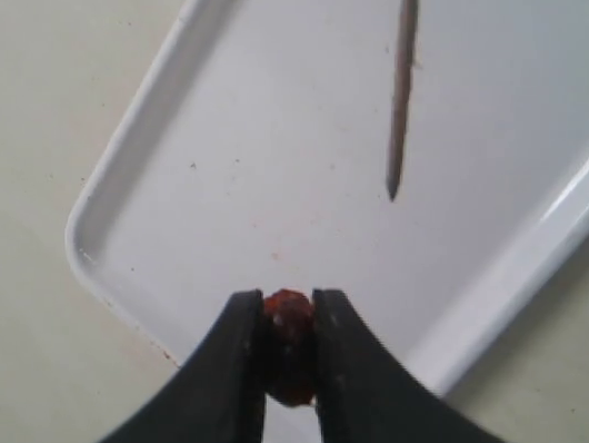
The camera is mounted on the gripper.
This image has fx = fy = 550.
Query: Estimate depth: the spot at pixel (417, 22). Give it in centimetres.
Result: around 22.3 cm
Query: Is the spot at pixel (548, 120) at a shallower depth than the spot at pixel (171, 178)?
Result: yep
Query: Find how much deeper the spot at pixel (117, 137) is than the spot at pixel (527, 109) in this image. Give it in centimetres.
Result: around 5.2 cm
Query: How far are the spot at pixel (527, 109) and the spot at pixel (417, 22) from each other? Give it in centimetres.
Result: around 5.6 cm
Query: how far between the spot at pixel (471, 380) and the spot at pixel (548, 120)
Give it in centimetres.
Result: around 11.2 cm
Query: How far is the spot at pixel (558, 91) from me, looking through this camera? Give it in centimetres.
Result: around 21.2 cm
